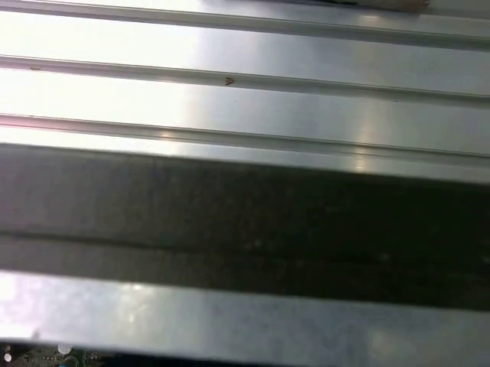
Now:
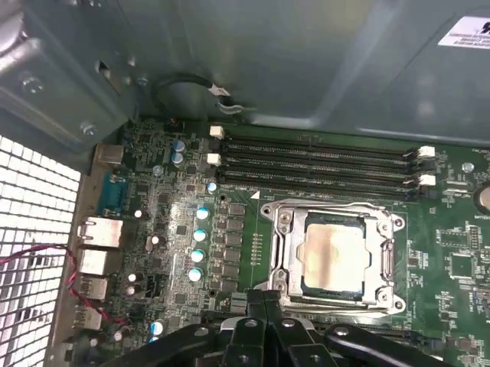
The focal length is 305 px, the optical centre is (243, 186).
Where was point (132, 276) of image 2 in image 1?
out of view
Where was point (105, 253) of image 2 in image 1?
out of view
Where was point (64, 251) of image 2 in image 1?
out of view
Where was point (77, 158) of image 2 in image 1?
out of view
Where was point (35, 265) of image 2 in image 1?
out of view
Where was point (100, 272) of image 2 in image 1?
out of view
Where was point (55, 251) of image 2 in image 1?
out of view
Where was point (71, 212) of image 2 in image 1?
out of view
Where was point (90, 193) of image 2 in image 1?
out of view
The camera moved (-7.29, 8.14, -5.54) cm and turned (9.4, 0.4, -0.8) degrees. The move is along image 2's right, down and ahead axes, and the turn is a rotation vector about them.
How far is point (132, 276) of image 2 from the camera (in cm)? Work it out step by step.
In image 1: out of view, so can't triangulate
Depth ~ 19.6 cm
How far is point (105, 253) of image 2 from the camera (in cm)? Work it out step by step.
In image 1: out of view, so can't triangulate
Depth ~ 18.3 cm
